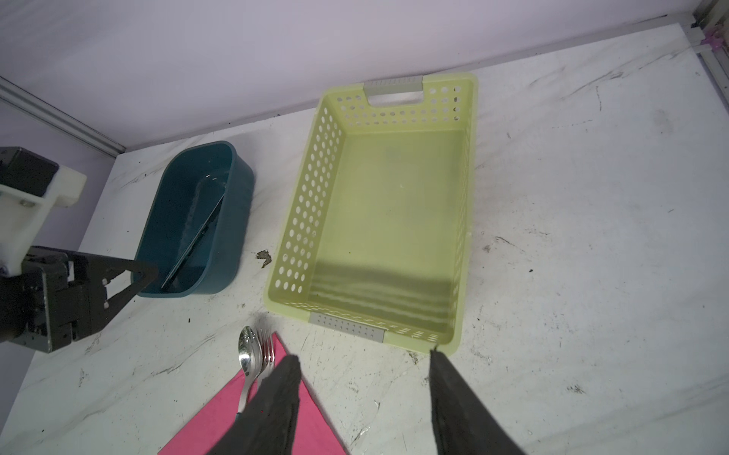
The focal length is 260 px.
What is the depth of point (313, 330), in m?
0.344
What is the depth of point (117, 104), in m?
0.564
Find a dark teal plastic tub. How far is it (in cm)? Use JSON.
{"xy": [206, 173], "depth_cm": 51.0}
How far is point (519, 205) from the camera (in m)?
0.314
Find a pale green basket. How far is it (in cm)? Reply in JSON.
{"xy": [370, 264], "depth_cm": 34.6}
